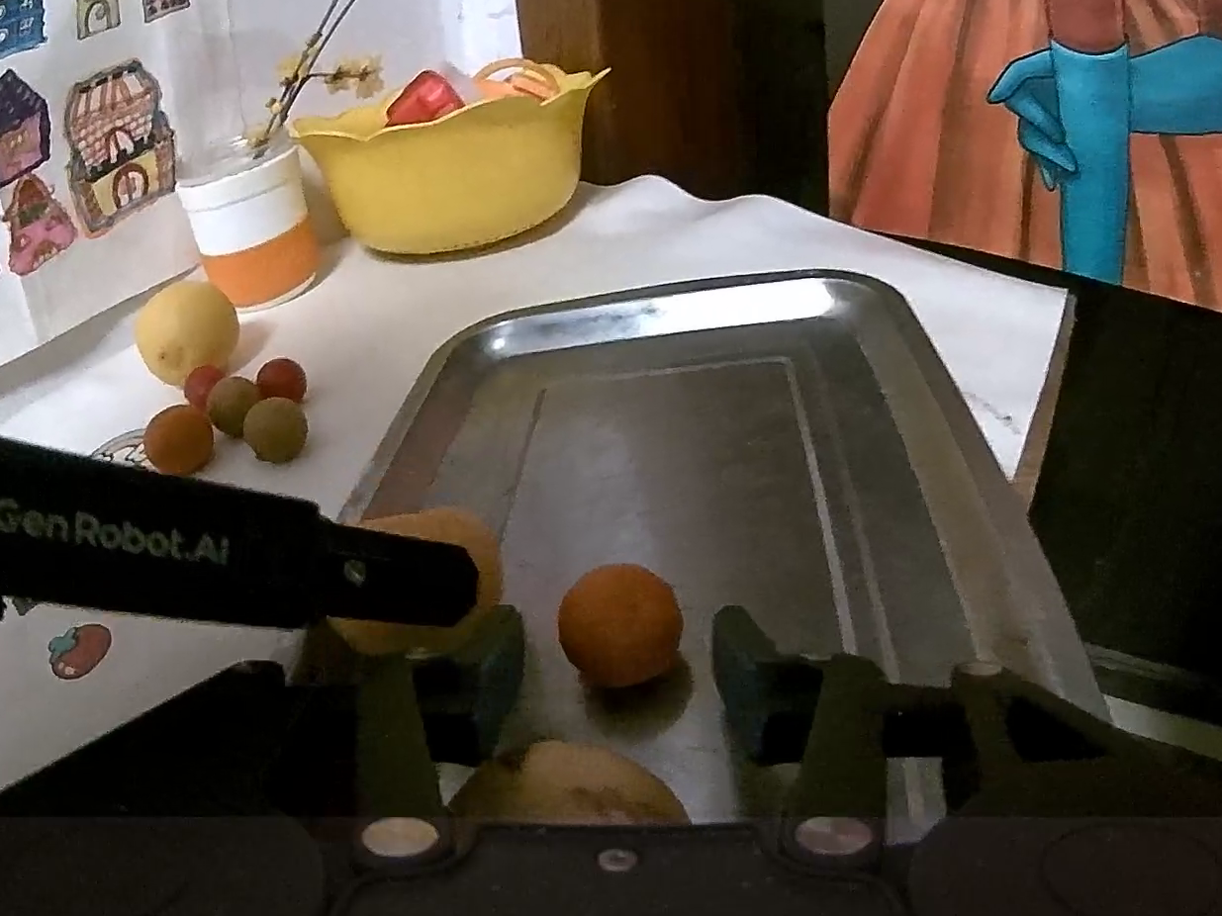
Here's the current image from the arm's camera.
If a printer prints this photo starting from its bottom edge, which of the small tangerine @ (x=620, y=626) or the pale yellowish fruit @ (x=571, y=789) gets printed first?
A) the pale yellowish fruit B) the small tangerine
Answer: A
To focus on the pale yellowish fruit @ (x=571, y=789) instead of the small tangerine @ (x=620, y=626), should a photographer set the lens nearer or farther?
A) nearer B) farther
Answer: A
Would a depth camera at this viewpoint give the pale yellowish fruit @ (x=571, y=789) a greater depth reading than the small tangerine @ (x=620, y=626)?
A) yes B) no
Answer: B
